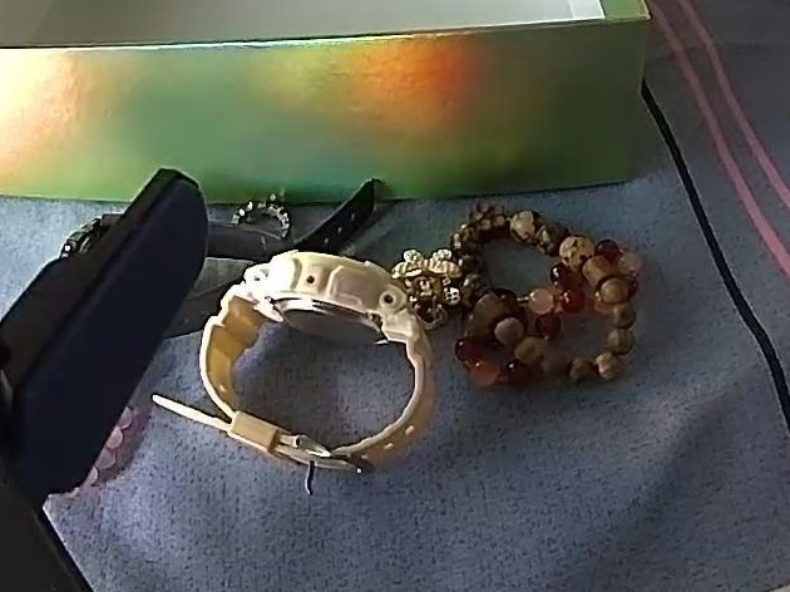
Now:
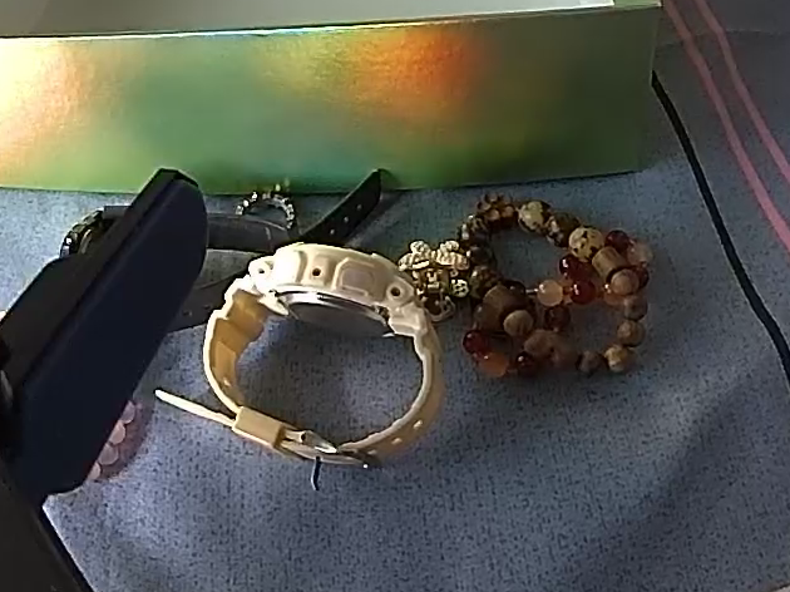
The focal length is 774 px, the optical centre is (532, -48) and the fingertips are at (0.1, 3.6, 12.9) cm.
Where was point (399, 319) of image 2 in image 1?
[392, 326]
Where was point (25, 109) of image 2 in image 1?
[24, 119]
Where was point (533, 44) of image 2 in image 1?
[524, 56]
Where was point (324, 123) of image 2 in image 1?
[318, 134]
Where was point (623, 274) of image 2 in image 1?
[612, 282]
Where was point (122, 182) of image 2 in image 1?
[119, 191]
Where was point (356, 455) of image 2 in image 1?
[350, 460]
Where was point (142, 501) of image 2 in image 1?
[138, 504]
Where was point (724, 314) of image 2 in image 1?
[712, 322]
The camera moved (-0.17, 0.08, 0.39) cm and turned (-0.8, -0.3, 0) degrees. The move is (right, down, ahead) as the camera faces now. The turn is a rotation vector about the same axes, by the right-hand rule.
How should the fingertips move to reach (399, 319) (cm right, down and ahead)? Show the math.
In image 1: (392, 326)
Lens distortion: too large to triangulate
Depth by eye ≈ 18.5 cm
Right of the camera ≈ -3.5 cm
Down from the camera ≈ 9.6 cm
Offset = (right, down, depth) - fingertips = (-3.5, 9.6, 18.5) - (0.1, 3.6, 12.9) = (-3.6, 6.0, 5.6) cm
Between the fingers? no
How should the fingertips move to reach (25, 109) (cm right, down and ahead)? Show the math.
In image 1: (24, 119)
Lens distortion: too large to triangulate
Depth by eye ≈ 21.6 cm
Right of the camera ≈ -17.1 cm
Down from the camera ≈ 5.3 cm
Offset = (right, down, depth) - fingertips = (-17.1, 5.3, 21.6) - (0.1, 3.6, 12.9) = (-17.2, 1.7, 8.7) cm
Between the fingers? no
